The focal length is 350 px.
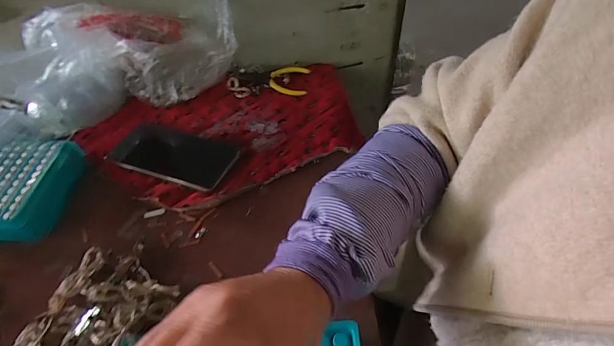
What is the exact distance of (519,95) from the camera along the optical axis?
0.232 m

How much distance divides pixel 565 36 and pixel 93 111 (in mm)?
570

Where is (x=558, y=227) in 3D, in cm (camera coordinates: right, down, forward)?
(14.8, 3.2, 20.7)

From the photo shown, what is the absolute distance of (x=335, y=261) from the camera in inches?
9.63

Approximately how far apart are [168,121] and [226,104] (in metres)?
0.090

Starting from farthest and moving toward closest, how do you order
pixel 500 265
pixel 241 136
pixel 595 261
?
pixel 241 136 > pixel 500 265 > pixel 595 261

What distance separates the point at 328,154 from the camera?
0.466 meters

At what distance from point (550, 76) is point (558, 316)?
143 mm

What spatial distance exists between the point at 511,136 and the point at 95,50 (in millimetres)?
571

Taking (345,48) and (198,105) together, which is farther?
(345,48)

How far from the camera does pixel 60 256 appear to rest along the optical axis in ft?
1.291

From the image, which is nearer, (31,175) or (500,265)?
(500,265)

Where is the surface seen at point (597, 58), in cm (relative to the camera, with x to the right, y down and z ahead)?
(16.1, -6.3, 19.4)

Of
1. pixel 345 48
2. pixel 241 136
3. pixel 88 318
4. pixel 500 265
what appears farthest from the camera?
pixel 345 48

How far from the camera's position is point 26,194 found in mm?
401

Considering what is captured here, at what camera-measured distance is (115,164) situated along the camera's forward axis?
0.462 metres

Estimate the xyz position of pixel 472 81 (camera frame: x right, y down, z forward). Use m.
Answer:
(0.138, -0.076, 0.294)

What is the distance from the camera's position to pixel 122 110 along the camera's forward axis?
1.790 feet

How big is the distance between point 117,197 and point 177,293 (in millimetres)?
167

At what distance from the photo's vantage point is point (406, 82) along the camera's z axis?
1615mm

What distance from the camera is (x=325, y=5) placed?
54.4cm

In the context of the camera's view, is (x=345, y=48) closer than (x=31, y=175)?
No

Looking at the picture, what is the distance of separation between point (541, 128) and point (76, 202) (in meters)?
0.483
